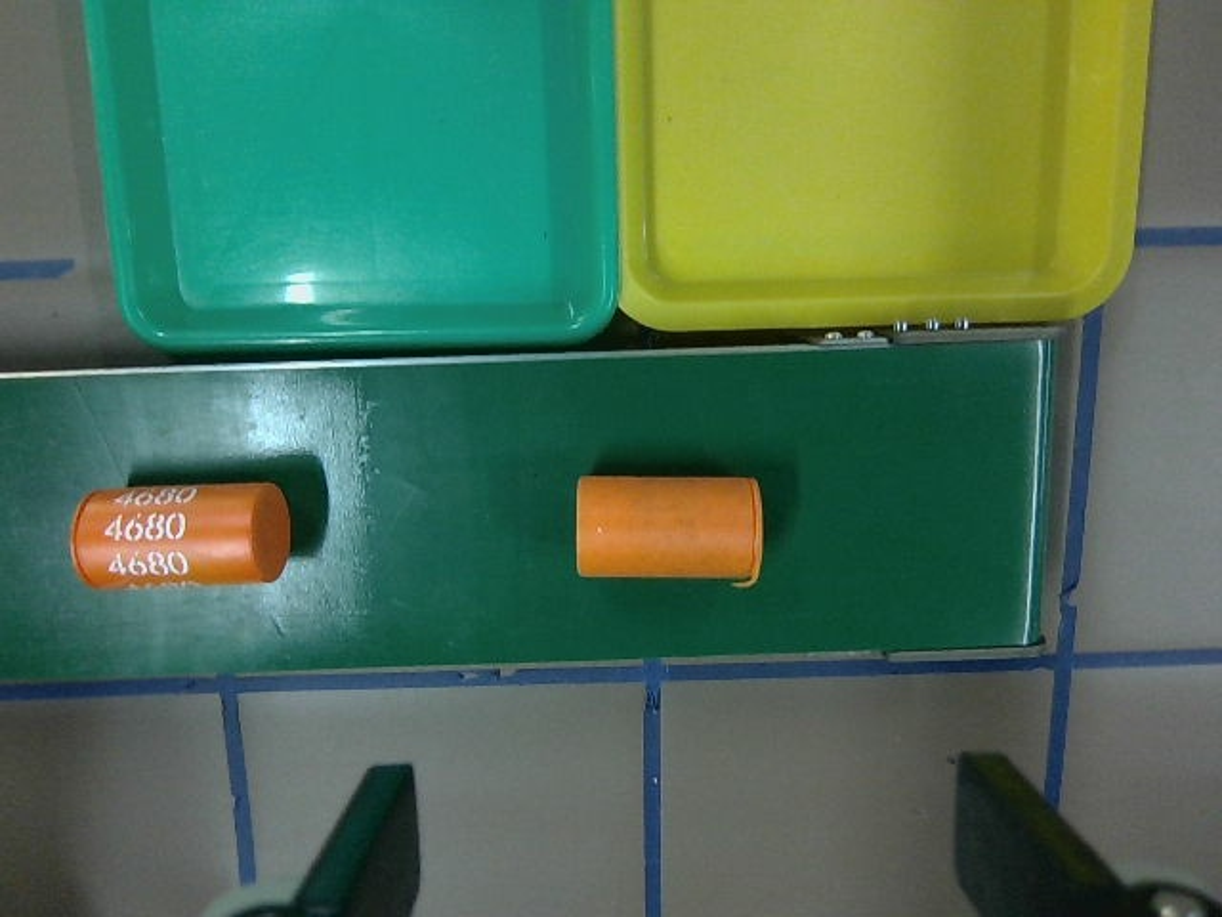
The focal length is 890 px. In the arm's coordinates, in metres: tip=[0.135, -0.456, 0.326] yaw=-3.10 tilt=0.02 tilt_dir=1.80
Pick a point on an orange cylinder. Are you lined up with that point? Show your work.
Orange cylinder: pixel (184, 533)
Where the gripper would land: (641, 520)
Error right in the image ~ -0.203 m
Error up in the image ~ -0.001 m
Image right, in the arm's axes = (cos(yaw), sin(yaw)) = (cos(-3.10), sin(-3.10)) = (-0.999, -0.042)
Image up, in the arm's axes = (-sin(yaw), cos(yaw)) = (0.042, -0.999)
Move = error right * image right + error up * image up = -0.203 * (-0.999, -0.042) + (-0.001) * (0.042, -0.999) = (0.203, 0.010) m
Target = tip + move = (0.135, -0.456) + (0.203, 0.010) = (0.338, -0.446) m
Length of the move = sqrt(0.203**2 + 0.010**2) = 0.203 m
Lined up (within 0.02 m)? 0.203 >= 0.02, so no
